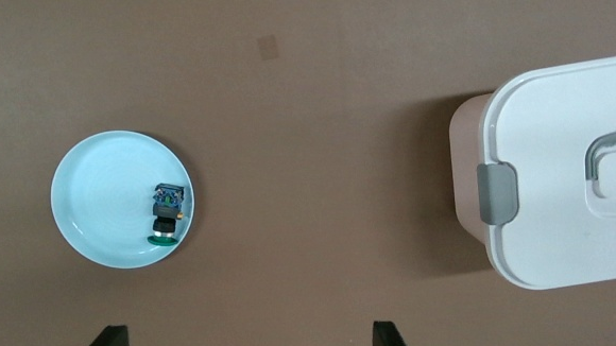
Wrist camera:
**Would a ruler show the light blue plate as wider than 30 centimetres?**
No

**Can you tell how far the light blue plate is from the camera? Write numbers in words.**
Fifty-five centimetres

